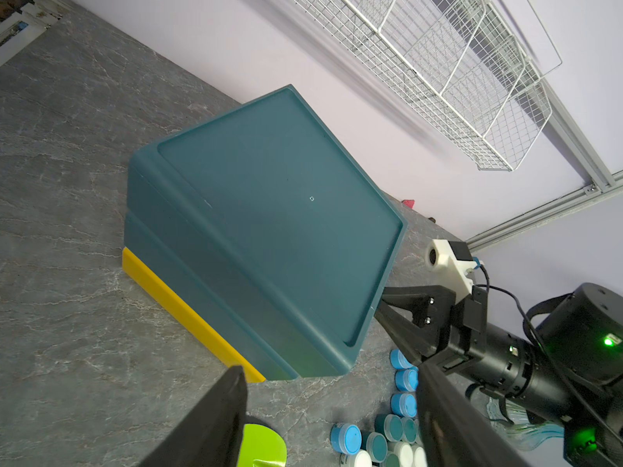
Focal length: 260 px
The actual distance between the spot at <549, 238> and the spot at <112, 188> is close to 40.7 inches.
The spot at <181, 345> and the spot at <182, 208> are 9.0 inches apart.
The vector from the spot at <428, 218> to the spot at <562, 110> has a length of 16.4 inches.
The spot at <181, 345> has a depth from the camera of 13.2 inches.
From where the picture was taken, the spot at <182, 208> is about 7.0 inches away.
